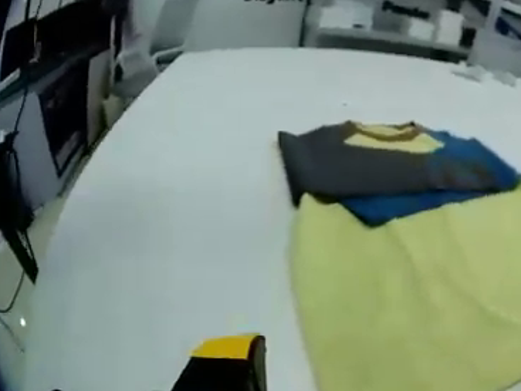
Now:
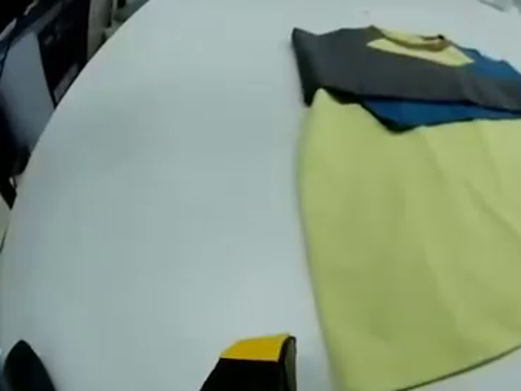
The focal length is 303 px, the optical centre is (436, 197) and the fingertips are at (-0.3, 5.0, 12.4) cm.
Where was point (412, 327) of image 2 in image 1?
[393, 386]
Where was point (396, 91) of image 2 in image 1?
[371, 188]
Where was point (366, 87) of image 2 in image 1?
[344, 188]
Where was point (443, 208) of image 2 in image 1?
[415, 290]
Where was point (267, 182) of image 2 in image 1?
[266, 279]
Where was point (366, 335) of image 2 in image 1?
out of view
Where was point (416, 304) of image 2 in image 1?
[396, 369]
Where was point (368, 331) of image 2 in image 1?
[356, 389]
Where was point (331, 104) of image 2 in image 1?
[315, 206]
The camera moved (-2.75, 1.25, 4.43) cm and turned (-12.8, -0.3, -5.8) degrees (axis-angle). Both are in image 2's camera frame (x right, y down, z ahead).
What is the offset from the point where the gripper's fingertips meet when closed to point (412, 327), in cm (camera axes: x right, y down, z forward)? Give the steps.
Match in image 1: (393, 386)
Lens distortion: too large to triangulate
Depth ~ 15.7 cm
Right of the camera ~ -1.3 cm
Down from the camera ~ 7.2 cm
Offset = (right, down, depth) - fingertips = (-1.3, 7.2, 15.7) - (-0.3, 5.0, 12.4) = (-1.0, 2.2, 3.3) cm
Between the fingers? no
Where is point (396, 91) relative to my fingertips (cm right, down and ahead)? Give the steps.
Match in image 1: (371, 188)
Lens distortion: too large to triangulate
Depth ~ 28.8 cm
Right of the camera ~ -4.0 cm
Down from the camera ~ -10.6 cm
Offset = (right, down, depth) - fingertips = (-4.0, -10.6, 28.8) - (-0.3, 5.0, 12.4) = (-3.7, -15.6, 16.4) cm
Between the fingers? no
